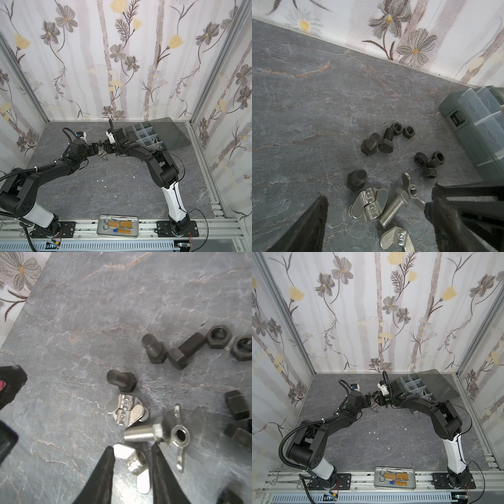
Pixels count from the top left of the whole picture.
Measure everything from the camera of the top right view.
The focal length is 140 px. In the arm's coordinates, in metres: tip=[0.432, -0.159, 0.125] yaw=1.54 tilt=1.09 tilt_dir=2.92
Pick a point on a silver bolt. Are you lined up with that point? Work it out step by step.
Silver bolt: pixel (392, 209)
Where the gripper would land, going straight down: (347, 214)
Error right in the image ~ 0.056 m
Error up in the image ~ 0.005 m
Image right, in the arm's axes = (cos(yaw), sin(yaw)) = (cos(1.54), sin(1.54)) = (0.031, 1.000)
Image up, in the arm's axes = (-sin(yaw), cos(yaw)) = (-1.000, 0.031)
Move = error right * image right + error up * image up = 0.056 * (0.031, 1.000) + 0.005 * (-1.000, 0.031) = (-0.003, 0.056) m
New position = tip + move = (0.432, -0.159) + (-0.003, 0.056) = (0.429, -0.103) m
Length of the move = sqrt((-0.003)**2 + 0.056**2) = 0.056 m
Lined up (within 0.02 m)? 0.056 >= 0.02, so no
